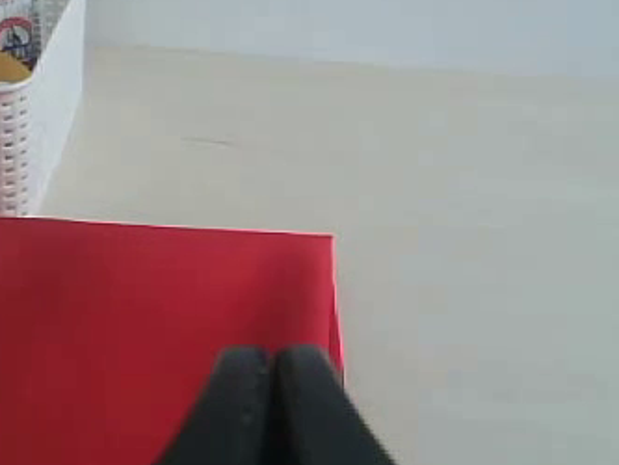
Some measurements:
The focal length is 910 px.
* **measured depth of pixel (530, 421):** 39.9 centimeters.
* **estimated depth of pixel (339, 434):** 9.4 centimeters.
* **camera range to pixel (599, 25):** 67.4 centimeters.
